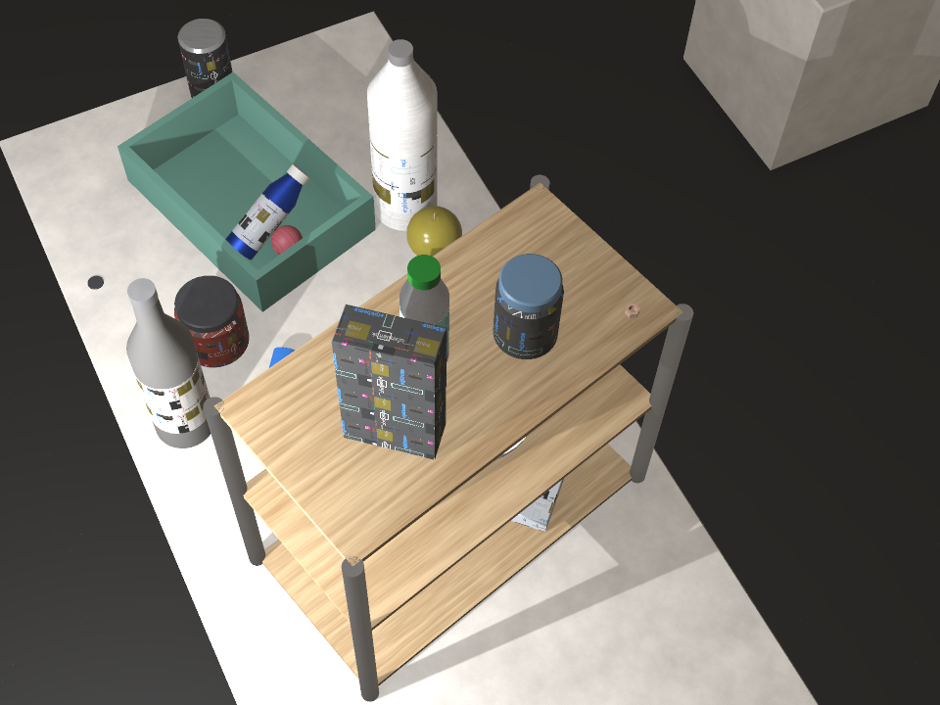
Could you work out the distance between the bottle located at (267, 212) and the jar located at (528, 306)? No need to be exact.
0.6 m
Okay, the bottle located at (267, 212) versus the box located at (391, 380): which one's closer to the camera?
The box
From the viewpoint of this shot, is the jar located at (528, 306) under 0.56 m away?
Nope
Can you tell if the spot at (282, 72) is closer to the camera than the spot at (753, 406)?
Yep
